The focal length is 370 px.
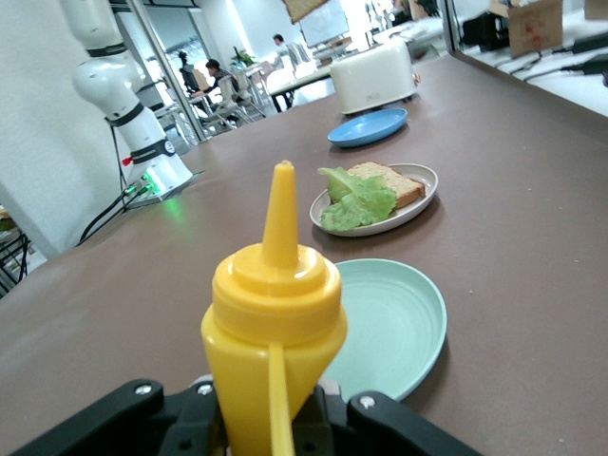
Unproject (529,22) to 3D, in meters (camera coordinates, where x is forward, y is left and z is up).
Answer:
(1.052, -0.644, 0.600)

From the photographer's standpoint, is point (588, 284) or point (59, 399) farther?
point (59, 399)

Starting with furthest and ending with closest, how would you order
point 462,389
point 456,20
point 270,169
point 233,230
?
point 456,20
point 270,169
point 233,230
point 462,389

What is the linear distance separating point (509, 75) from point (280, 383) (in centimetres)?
109.7

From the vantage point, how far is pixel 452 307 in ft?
1.15

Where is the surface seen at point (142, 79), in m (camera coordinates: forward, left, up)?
(1.072, 0.484, 0.443)

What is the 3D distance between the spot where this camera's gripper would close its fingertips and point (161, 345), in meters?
0.36

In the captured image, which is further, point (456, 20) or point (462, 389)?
point (456, 20)

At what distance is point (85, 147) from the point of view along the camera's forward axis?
4.299 feet

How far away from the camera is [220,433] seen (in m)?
0.09

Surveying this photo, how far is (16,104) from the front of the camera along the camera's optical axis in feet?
3.57

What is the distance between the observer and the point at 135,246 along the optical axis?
81.4cm

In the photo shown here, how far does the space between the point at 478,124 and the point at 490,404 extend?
60.8 centimetres

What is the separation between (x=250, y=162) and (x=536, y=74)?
0.77 m

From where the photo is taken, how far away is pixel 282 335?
0.10 m

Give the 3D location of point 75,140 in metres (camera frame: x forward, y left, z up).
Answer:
(1.275, 0.809, 0.314)

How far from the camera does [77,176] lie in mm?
1240

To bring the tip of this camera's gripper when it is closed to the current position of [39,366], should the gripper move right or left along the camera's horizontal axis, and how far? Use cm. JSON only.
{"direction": "left", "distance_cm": 37.4}

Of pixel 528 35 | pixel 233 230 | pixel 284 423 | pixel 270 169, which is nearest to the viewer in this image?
pixel 284 423

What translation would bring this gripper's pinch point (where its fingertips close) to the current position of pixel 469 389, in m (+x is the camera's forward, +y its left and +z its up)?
(0.111, -0.134, -0.060)

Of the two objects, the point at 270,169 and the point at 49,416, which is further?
the point at 270,169

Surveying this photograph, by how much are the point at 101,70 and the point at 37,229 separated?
48.9 cm

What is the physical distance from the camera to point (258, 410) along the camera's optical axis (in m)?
0.10

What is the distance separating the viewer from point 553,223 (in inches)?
15.79

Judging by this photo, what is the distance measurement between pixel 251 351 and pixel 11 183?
122.2 cm

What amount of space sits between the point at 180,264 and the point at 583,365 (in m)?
0.58

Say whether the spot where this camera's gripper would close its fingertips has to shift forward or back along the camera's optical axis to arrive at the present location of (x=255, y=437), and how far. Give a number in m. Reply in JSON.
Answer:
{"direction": "back", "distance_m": 0.058}
